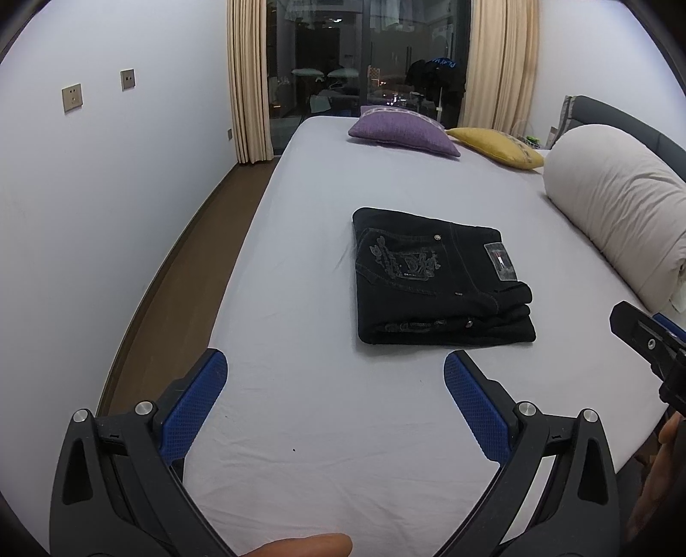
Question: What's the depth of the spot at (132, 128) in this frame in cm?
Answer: 85.6

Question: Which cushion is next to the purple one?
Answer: The yellow cushion is next to the purple one.

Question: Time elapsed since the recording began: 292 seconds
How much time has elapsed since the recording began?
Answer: 292 seconds

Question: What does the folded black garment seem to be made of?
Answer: Denim fabric

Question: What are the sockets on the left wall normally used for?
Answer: They are used to plug in electrical devices for power.

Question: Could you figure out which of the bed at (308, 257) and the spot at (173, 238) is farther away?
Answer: spot at (173, 238)

